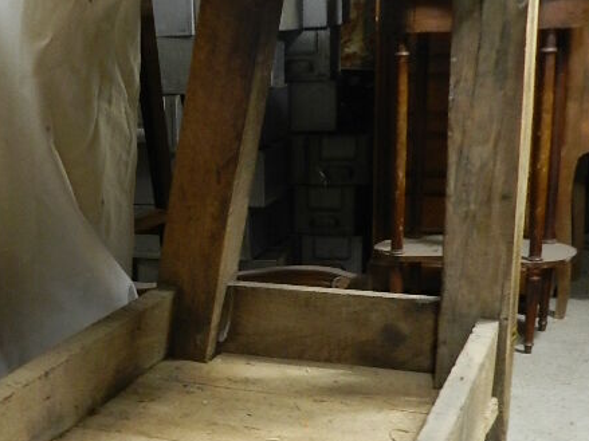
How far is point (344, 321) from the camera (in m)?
1.688
